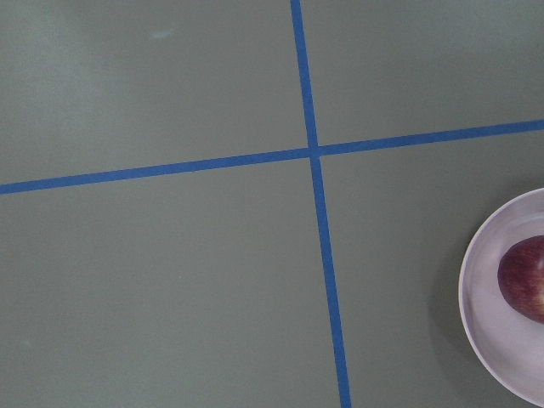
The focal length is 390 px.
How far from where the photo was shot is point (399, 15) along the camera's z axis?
1.306ft

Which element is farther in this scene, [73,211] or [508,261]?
[73,211]

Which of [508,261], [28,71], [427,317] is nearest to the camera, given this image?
[508,261]

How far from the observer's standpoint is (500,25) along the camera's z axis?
394mm

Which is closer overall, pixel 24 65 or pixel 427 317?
pixel 427 317

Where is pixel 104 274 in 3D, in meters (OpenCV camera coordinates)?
(-0.164, 0.068, 0.388)

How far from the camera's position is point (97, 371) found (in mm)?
382

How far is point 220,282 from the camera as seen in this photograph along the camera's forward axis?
1.259 feet

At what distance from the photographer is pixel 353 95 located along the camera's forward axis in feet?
1.292

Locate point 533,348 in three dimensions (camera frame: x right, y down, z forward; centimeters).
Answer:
(24.1, 13.2, 36.2)

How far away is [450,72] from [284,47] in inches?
6.62

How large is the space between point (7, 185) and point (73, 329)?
16.0cm

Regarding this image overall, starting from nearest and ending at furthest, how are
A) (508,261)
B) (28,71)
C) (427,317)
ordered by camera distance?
(508,261) < (427,317) < (28,71)

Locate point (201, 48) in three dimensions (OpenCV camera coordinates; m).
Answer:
(-0.072, -0.161, 0.402)

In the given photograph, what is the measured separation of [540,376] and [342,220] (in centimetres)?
22.5

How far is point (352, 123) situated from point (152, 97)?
0.665 feet

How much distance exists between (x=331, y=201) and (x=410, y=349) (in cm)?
15.9

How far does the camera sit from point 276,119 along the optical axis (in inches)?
15.52

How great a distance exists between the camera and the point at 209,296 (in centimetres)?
38.3

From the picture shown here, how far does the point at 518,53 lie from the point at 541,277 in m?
0.223

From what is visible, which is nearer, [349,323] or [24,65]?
[349,323]

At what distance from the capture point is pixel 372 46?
1.301 ft

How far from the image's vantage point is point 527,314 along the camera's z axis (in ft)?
1.086
